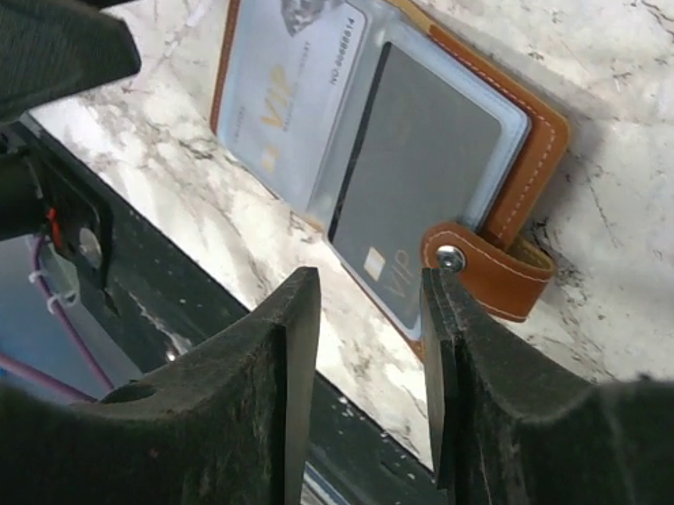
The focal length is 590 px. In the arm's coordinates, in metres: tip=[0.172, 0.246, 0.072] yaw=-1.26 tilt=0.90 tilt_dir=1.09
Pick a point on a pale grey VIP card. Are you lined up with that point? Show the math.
Pale grey VIP card: at (436, 142)
Going straight down, the gripper lands at: (457, 241)
Error right in the image ~ -0.015 m
Error up in the image ~ 0.027 m
Image right, in the arm's axes = (cos(yaw), sin(yaw)) = (cos(-1.26), sin(-1.26)) = (0.306, -0.952)
Image up, in the arm's axes = (-sin(yaw), cos(yaw)) = (0.952, 0.306)
Move = error right * image right + error up * image up = -0.015 * (0.306, -0.952) + 0.027 * (0.952, 0.306) = (0.021, 0.023) m
Goal = tip + move = (0.172, 0.246) + (0.021, 0.023) = (0.193, 0.269) m
Length of the move = sqrt(0.021**2 + 0.023**2) = 0.031 m
Lined up (within 0.02 m)? 0.031 >= 0.02, so no
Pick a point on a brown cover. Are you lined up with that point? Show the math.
Brown cover: at (508, 271)
Going straight down, the gripper lands at: (457, 241)
Error right in the image ~ 0.016 m
Error up in the image ~ -0.007 m
Image right, in the arm's axes = (cos(yaw), sin(yaw)) = (cos(-1.26), sin(-1.26)) = (0.306, -0.952)
Image up, in the arm's axes = (-sin(yaw), cos(yaw)) = (0.952, 0.306)
Move = error right * image right + error up * image up = 0.016 * (0.306, -0.952) + (-0.007) * (0.952, 0.306) = (-0.002, -0.017) m
Goal = tip + move = (0.172, 0.246) + (-0.002, -0.017) = (0.170, 0.229) m
Length of the move = sqrt((-0.002)**2 + (-0.017)**2) = 0.017 m
Lined up (within 0.02 m)? 0.017 < 0.02, so yes
